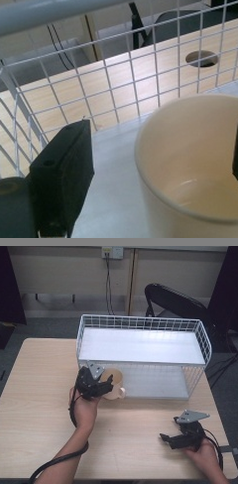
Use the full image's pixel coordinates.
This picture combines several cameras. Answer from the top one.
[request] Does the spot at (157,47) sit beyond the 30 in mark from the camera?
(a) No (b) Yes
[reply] a
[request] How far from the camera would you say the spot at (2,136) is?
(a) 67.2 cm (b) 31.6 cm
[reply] b
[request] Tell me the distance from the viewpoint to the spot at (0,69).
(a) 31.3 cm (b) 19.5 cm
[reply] b
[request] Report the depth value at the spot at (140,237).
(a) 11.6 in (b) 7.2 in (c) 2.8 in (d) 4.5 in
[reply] b
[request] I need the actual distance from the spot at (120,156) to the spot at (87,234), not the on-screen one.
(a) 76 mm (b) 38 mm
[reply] a
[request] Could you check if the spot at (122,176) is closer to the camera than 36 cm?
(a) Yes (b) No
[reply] a
